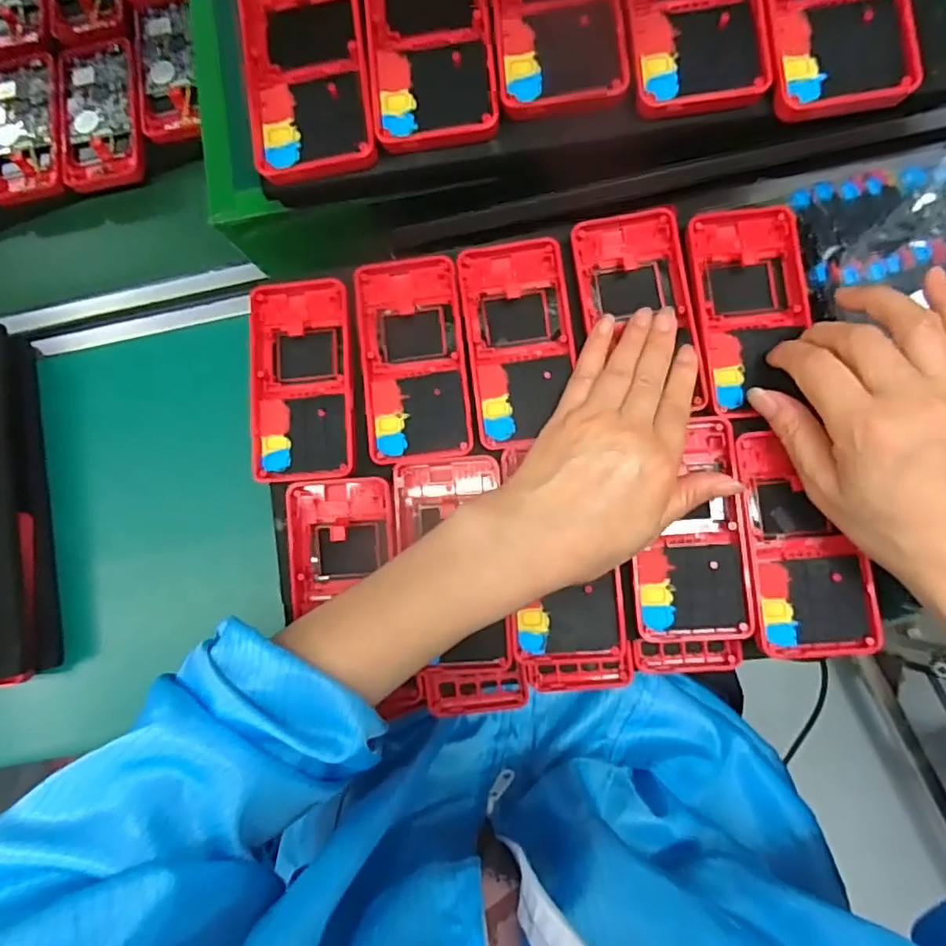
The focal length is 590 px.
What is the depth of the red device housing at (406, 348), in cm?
35.8
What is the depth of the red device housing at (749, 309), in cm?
35.0
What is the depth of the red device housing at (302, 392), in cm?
36.5
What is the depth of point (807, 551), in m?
0.321
